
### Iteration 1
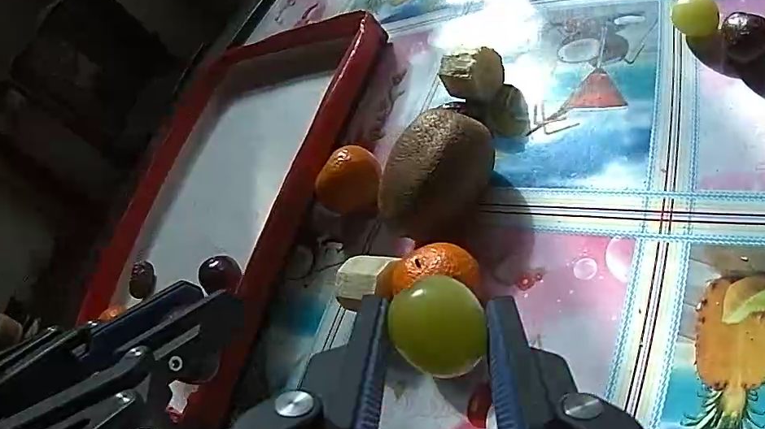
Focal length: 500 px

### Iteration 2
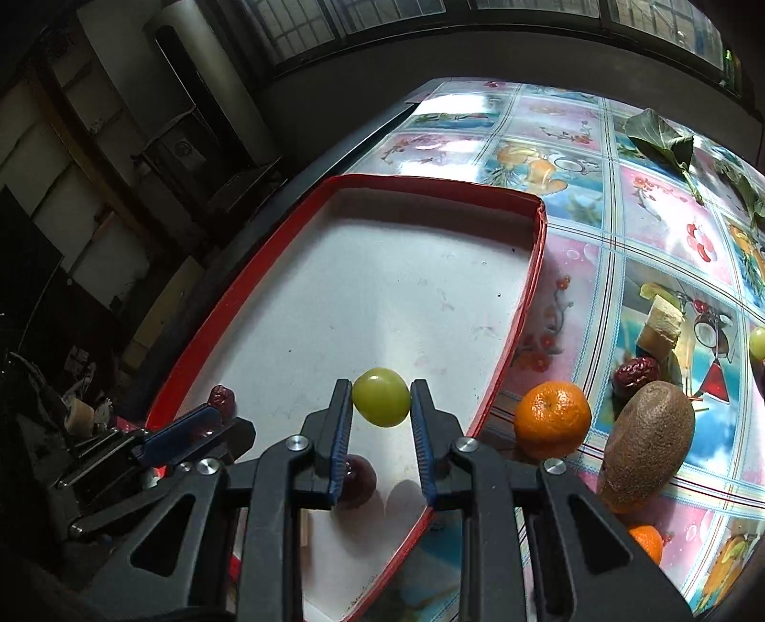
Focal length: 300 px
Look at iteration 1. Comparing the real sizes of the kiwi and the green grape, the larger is the kiwi.
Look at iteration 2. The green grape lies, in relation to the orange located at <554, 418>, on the left side of it in the image.
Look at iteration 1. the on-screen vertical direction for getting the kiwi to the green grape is down
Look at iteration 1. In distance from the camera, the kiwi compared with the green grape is farther.
